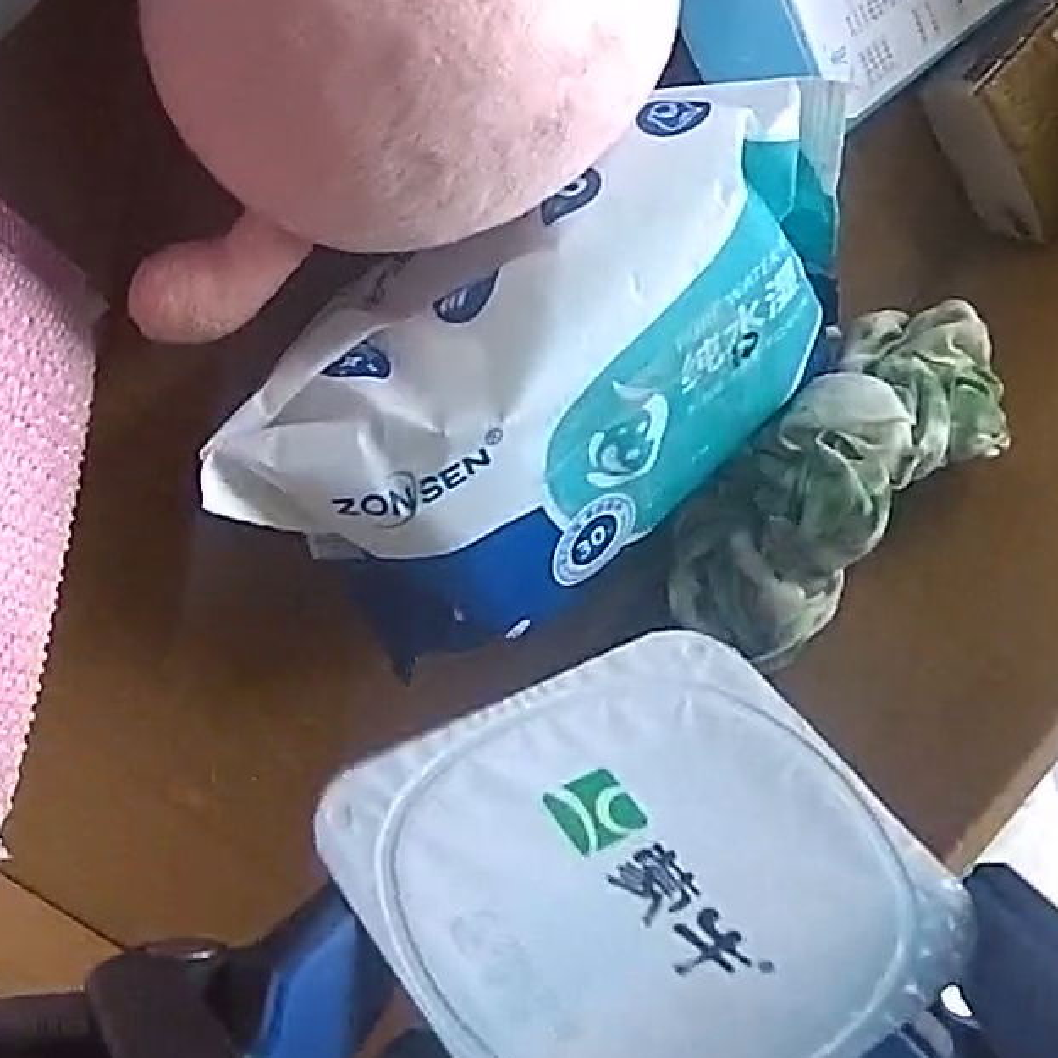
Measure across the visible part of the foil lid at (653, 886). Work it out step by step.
Actual span ≈ 5.0 cm
Endpoints: (441, 1040), (836, 755)
Span in the image = √((836 − 441)² + (1040 − 755)²) = 487 px
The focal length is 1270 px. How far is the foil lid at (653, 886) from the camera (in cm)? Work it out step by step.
Distance = focal length × actual span / span in the image = 1270 × 5.0 / 487 = 13.0 cm
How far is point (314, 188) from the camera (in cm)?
18.5
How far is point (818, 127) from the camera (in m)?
0.232
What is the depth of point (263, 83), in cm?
16.8
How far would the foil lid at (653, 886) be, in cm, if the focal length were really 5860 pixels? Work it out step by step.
Distance = focal length × actual span / span in the image = 5860 × 5.0 / 487 = 60.2 cm
